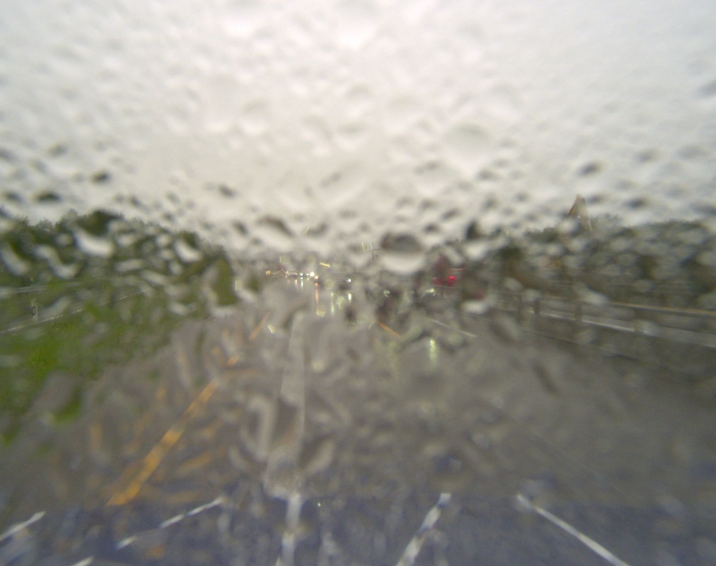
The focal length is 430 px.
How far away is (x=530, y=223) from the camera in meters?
78.0

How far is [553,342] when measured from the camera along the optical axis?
31.8ft

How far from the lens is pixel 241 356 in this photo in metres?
8.36

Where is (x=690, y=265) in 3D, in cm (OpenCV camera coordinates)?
(3133, -169, 4679)

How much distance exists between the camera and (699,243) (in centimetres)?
4550

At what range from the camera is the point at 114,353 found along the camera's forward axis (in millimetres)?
7946

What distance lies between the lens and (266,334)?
11.2 m

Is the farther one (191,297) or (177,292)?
(177,292)

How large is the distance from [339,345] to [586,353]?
4.69 metres

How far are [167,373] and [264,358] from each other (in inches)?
73.9

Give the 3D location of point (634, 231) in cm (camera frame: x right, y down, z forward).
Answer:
(3078, -590, 5441)

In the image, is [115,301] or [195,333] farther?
[115,301]

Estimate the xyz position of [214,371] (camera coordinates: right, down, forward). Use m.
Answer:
(-2.53, 1.52, 7.16)

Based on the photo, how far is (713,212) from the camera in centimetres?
4753

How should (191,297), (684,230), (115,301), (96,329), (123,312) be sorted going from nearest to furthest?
1. (96,329)
2. (123,312)
3. (115,301)
4. (191,297)
5. (684,230)

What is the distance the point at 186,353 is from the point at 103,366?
171 cm

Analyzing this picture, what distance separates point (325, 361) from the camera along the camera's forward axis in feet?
25.8

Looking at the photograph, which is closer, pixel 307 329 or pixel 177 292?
pixel 307 329

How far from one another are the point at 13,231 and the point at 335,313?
29.8 meters

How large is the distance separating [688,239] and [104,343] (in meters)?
54.2

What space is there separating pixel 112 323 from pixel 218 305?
5.19 meters

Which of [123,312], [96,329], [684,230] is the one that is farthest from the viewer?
[684,230]

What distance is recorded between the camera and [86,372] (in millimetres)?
6614
